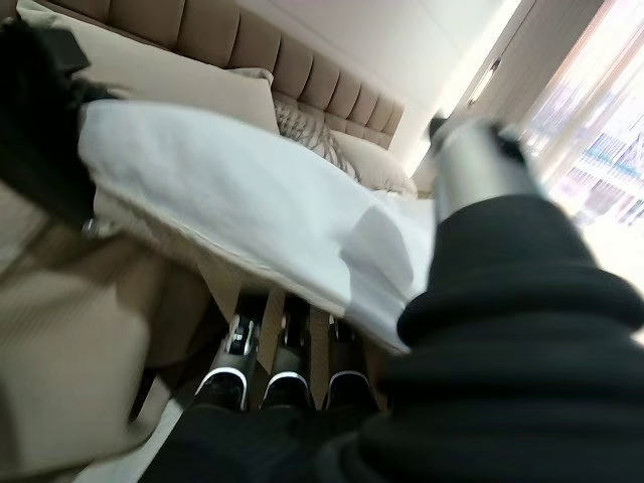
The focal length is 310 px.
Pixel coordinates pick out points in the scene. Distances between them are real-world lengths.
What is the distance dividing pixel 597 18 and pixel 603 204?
45.15 inches

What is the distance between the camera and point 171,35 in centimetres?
90.1

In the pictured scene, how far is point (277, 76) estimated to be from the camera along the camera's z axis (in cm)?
120.6

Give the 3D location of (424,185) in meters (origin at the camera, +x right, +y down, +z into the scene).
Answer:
(0.908, -0.539, 2.681)

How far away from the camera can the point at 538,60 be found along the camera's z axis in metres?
2.005

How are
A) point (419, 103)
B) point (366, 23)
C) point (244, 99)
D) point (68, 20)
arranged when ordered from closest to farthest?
point (68, 20)
point (244, 99)
point (366, 23)
point (419, 103)

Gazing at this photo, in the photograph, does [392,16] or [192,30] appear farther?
[392,16]

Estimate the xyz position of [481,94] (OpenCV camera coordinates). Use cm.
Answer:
(107.6, -102.5, 207.4)

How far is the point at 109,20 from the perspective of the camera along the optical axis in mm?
793

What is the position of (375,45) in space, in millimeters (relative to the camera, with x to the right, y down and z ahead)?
(281, -1007, 1545)

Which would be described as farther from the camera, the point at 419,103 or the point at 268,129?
the point at 419,103

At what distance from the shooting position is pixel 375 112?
5.592 feet

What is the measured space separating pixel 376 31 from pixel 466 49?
29.53 inches

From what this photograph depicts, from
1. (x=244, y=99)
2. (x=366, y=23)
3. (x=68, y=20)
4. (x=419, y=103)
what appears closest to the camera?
(x=68, y=20)

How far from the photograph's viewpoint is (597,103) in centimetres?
196.2

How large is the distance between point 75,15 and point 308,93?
0.820 m

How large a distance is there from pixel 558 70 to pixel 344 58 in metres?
1.574

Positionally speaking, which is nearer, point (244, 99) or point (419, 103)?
point (244, 99)

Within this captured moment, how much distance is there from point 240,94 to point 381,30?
0.946 metres

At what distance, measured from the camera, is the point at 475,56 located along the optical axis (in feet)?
6.475

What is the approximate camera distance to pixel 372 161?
1406 millimetres

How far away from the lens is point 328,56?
143.9cm

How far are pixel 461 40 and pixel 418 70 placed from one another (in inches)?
12.86
